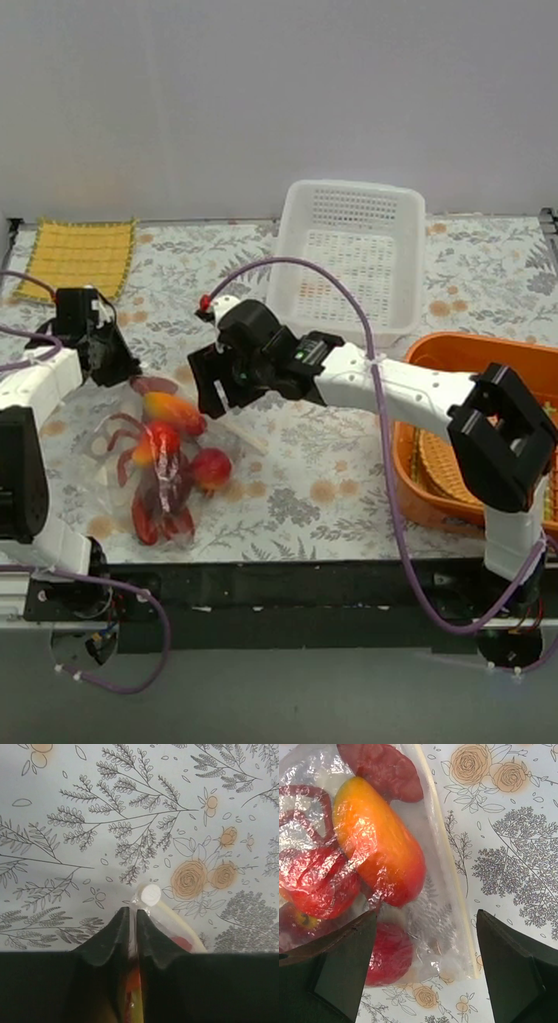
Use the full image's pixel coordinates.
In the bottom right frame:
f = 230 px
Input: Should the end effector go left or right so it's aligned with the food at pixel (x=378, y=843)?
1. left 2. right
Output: 1. left
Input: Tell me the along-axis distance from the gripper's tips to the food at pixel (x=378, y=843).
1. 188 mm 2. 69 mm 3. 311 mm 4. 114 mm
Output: 2. 69 mm
